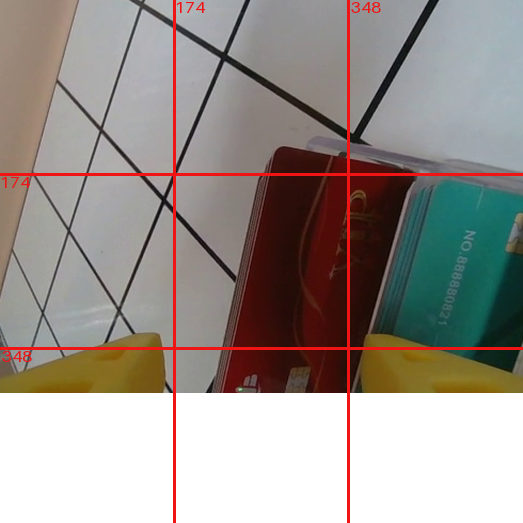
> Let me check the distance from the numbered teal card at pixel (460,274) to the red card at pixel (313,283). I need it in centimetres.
~4.2 centimeters
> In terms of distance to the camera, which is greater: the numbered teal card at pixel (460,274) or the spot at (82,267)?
the spot at (82,267)
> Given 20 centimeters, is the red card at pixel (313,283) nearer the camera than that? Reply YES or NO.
YES
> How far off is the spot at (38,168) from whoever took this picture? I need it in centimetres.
~41.1 centimeters
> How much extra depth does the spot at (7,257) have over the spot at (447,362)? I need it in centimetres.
~39.6 centimeters
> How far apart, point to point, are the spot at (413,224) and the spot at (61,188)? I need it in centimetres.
~35.1 centimeters
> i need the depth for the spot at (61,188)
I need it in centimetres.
~37.9 centimeters
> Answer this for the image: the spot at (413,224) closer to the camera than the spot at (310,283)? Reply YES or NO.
YES
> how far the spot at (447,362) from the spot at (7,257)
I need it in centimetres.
~51.1 centimeters
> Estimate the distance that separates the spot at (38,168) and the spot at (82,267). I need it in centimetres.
~12.7 centimeters
